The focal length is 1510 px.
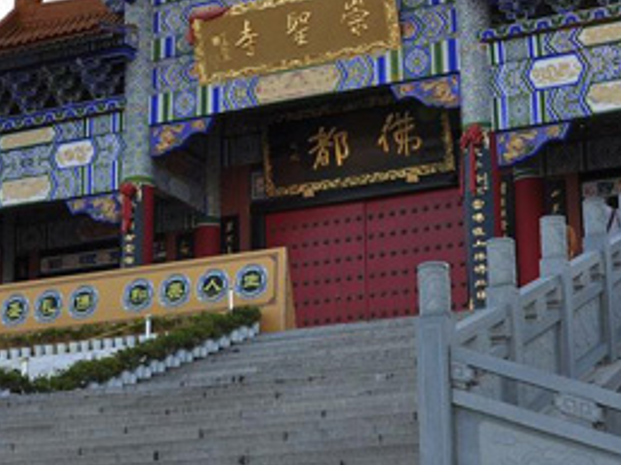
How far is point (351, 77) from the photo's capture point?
2077cm

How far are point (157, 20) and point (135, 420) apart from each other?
11.0 m

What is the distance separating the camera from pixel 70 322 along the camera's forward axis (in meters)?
20.3

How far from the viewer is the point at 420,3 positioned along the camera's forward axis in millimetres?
20626

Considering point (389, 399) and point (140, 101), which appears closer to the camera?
point (389, 399)

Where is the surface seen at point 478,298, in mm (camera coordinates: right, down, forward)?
(2035, 805, 18778)

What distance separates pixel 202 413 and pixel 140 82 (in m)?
10.6

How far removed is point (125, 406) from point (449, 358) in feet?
18.5

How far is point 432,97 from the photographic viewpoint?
20.2 metres

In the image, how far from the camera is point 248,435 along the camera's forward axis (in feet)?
35.3

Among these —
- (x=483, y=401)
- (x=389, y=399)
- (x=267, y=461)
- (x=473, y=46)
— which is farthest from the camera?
(x=473, y=46)

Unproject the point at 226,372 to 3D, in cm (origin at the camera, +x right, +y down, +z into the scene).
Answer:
(-88, 147, 1580)

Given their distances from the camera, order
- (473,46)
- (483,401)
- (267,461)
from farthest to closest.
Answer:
(473,46) > (267,461) > (483,401)

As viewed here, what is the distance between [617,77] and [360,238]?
4783 millimetres

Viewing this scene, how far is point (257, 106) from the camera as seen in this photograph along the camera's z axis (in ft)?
70.3

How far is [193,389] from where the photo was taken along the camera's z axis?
1387cm

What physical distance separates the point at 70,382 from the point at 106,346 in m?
2.73

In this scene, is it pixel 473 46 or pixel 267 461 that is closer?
pixel 267 461

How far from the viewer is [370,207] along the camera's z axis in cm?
2242

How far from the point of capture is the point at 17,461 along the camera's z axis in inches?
439

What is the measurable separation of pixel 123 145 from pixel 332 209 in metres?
3.25

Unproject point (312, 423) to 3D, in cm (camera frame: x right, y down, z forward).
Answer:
(1, 138, 1098)
